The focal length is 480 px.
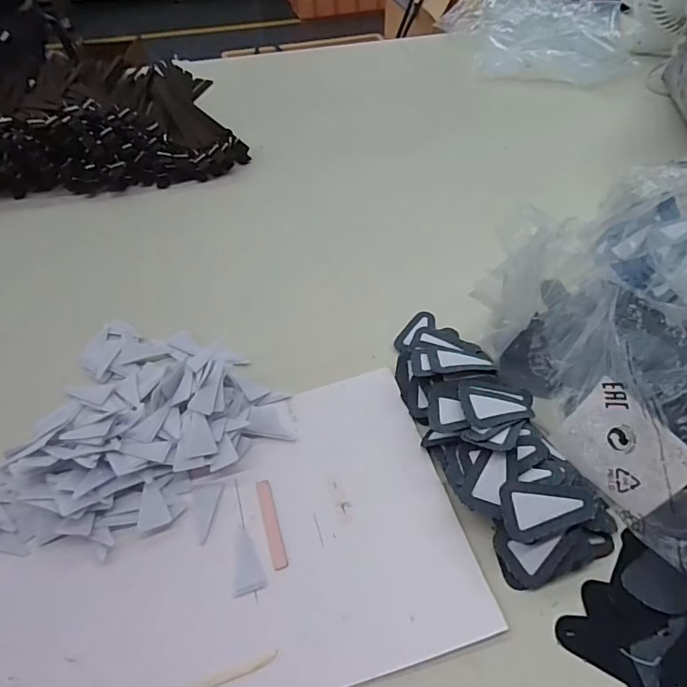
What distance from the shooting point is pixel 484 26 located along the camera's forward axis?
1054mm

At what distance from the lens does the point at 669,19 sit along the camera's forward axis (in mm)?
896

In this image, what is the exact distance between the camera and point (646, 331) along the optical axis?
44.3 cm

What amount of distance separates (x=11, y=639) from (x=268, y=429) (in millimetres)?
226

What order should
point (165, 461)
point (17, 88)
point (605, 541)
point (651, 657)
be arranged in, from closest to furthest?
point (651, 657) < point (605, 541) < point (165, 461) < point (17, 88)

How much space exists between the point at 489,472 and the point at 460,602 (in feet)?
0.309

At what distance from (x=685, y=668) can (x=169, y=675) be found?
0.338 m

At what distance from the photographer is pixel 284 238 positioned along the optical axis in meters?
0.723

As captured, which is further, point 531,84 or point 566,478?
point 531,84

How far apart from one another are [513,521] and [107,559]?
30.8 cm

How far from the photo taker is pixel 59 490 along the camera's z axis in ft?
1.263

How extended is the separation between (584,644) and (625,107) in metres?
0.909

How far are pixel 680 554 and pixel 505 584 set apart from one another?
0.123m

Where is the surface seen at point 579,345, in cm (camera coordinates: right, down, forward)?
(21.5, 0.1, 42.4)

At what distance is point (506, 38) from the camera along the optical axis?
1.017 meters

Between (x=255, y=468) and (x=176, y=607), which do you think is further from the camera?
(x=255, y=468)

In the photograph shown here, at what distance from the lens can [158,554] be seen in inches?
15.07

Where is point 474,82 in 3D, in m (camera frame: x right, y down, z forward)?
(0.263, -0.524, 0.931)

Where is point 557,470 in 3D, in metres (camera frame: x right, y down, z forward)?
(0.167, 0.098, 0.365)

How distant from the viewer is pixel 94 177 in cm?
70.8

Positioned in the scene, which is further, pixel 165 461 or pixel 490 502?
pixel 165 461

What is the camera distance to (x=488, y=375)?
1.429 feet

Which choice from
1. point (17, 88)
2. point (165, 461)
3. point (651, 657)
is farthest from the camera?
point (17, 88)
